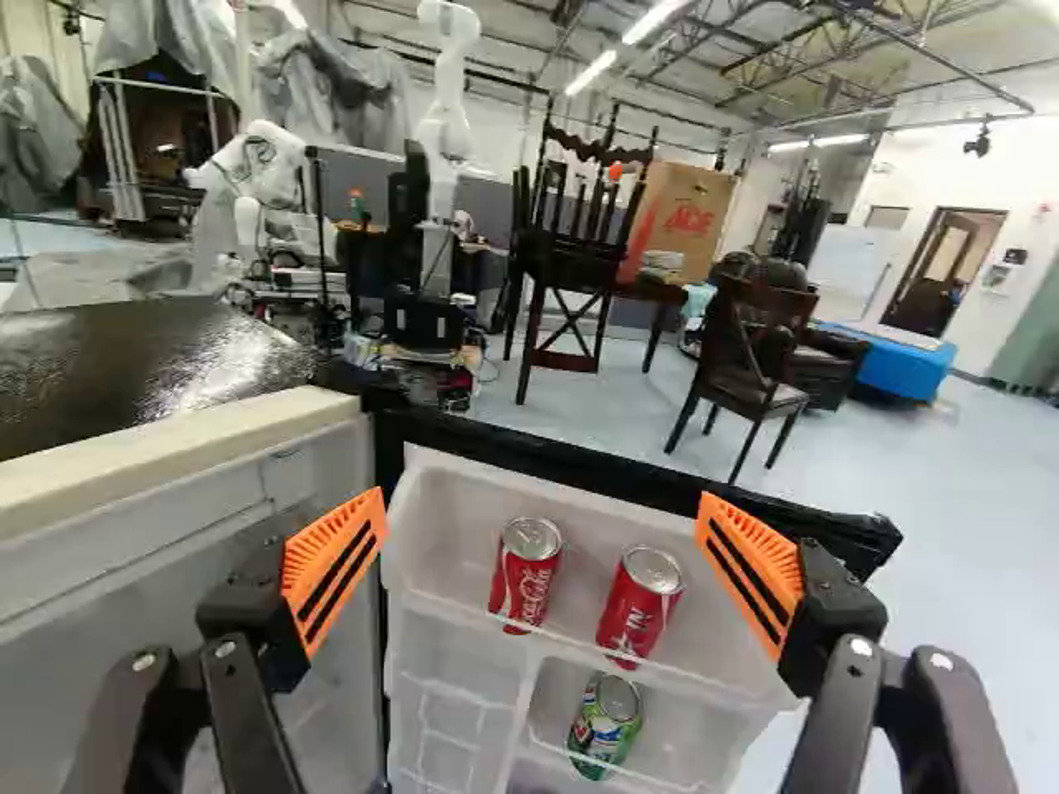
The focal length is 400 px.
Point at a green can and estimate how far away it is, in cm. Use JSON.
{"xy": [606, 725], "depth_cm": 40.6}
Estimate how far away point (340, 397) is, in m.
0.366
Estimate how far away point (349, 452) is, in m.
0.409
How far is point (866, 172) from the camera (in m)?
6.370
